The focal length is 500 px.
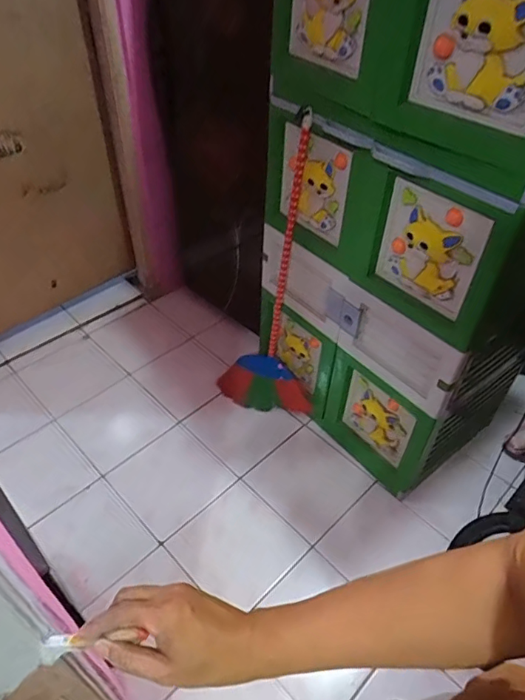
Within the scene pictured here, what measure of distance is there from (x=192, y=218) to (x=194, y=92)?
1.477 feet

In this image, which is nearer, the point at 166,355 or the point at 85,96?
the point at 85,96

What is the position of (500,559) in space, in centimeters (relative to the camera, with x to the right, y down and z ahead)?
(18.1, 15.9, 38.1)

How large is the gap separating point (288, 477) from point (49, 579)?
86.8 centimetres

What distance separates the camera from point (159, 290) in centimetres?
208.7

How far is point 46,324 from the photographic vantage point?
196.4 centimetres

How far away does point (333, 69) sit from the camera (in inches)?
40.66

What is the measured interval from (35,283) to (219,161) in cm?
83.4

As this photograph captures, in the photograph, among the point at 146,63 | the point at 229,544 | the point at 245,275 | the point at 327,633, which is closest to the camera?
the point at 327,633

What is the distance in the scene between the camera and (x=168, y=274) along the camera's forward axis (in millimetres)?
2060

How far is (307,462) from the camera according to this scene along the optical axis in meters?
1.570

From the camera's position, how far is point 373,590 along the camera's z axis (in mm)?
417

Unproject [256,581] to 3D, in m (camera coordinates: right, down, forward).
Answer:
(-0.014, 0.604, 1.305)

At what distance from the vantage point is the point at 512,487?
1.534 m

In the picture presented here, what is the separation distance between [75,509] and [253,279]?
0.974 metres

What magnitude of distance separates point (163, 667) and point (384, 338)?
38.76 inches

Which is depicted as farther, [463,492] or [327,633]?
[463,492]

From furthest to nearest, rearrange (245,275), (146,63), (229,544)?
(245,275) → (146,63) → (229,544)

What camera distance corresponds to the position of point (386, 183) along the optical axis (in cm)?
103.4

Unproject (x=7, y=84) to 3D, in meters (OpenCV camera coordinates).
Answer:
(-0.738, -0.765, 1.445)

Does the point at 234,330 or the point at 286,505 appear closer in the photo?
the point at 286,505

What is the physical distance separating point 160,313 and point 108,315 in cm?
21.3

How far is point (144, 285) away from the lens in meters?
2.085
